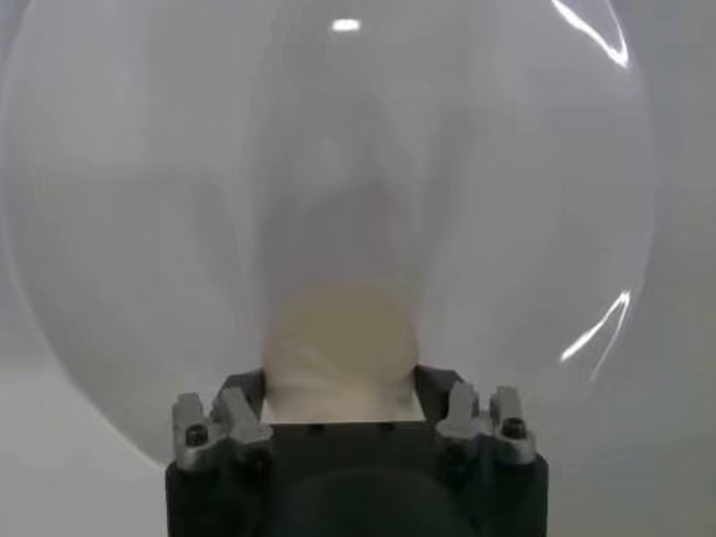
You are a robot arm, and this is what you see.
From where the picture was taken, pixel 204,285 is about 23 centimetres away.
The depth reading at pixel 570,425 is 29 centimetres.
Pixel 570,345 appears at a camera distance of 28 centimetres.
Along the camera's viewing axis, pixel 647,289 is 30 centimetres out.
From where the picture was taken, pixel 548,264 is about 28 centimetres away.
